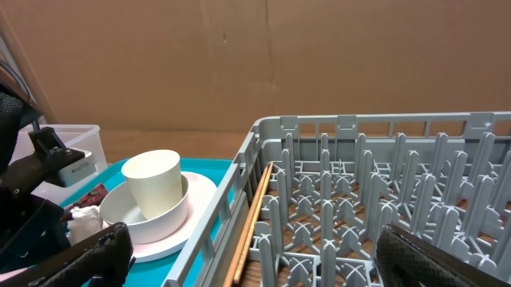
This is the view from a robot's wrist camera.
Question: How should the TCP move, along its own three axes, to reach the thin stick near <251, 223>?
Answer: 0.3 cm to the left, 16.1 cm down, 18.6 cm forward.

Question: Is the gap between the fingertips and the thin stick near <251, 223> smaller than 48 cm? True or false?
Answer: True.

